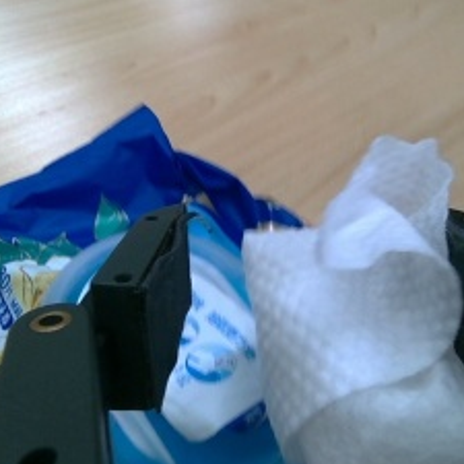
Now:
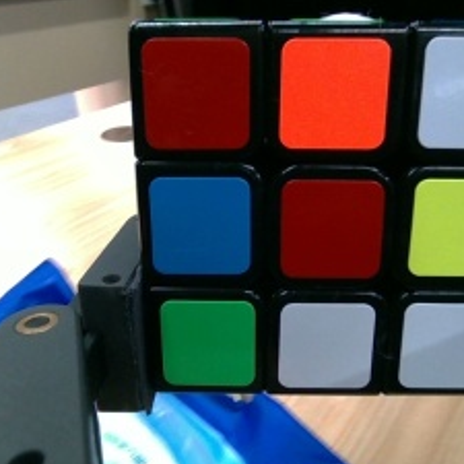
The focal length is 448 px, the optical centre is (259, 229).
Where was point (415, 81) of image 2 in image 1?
out of view
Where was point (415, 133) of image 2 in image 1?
out of view
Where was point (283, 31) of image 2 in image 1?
out of view
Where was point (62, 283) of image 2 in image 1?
[161, 137]
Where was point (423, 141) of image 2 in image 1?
out of view
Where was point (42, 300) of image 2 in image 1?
[137, 152]
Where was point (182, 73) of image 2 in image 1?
out of view
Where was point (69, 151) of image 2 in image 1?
out of view
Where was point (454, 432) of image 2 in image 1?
out of view
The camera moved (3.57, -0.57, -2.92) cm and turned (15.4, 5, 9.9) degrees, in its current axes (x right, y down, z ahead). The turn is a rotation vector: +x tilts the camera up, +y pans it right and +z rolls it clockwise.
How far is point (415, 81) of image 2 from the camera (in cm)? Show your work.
Match in image 1: out of view, so can't triangulate
Depth by eye ~ 6.8 cm
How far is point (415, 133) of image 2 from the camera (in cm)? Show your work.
Match in image 1: out of view, so can't triangulate
Depth by eye ~ 7.1 cm
